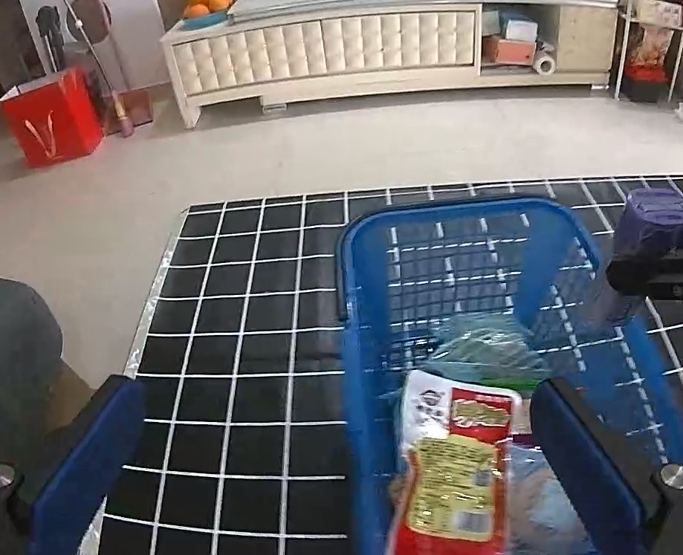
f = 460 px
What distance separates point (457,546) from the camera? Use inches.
9.1 in

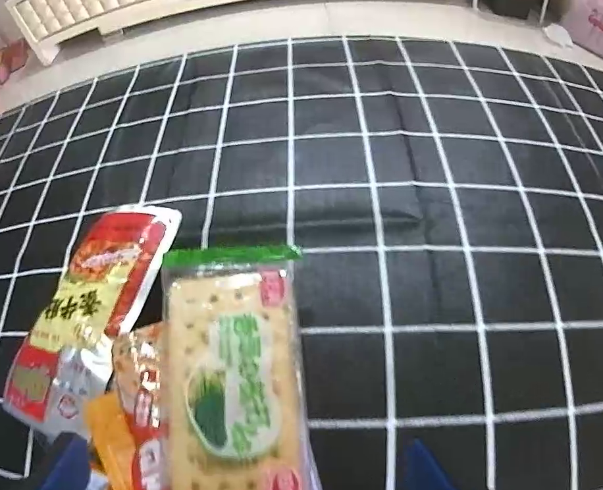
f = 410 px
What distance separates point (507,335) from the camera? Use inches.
7.5 in

